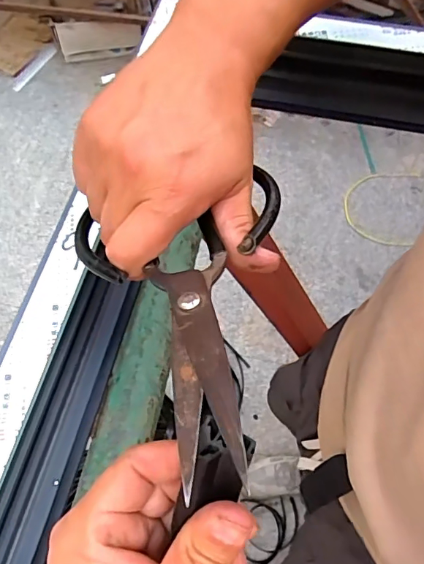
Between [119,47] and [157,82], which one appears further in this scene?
[119,47]

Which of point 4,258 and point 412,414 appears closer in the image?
point 412,414

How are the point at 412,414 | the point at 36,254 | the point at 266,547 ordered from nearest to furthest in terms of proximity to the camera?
the point at 412,414
the point at 266,547
the point at 36,254

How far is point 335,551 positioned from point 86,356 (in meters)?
0.43

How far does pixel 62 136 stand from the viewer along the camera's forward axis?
1994 millimetres

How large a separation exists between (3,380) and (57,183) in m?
1.65

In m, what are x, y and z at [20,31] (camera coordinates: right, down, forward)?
(-0.965, -1.246, 2.378)

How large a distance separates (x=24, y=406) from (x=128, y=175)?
0.561 feet

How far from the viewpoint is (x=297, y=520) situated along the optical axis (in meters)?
1.29

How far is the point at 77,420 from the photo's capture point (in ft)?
1.22

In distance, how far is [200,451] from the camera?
19.6cm

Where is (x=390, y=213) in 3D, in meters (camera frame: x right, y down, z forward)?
(0.679, -0.256, 1.820)

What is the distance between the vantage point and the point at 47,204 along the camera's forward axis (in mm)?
1771

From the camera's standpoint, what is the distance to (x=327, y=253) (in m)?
1.69

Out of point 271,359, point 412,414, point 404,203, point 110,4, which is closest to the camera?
point 412,414

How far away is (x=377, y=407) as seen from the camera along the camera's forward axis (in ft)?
1.15

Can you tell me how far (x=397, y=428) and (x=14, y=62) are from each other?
253.9 cm

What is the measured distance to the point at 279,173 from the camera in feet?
6.33

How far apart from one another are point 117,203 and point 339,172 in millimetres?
1853

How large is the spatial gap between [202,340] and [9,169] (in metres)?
1.93

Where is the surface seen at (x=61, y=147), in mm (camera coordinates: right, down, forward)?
(-633, -558, 1957)

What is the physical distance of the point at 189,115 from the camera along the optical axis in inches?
10.43

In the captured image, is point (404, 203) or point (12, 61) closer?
point (404, 203)
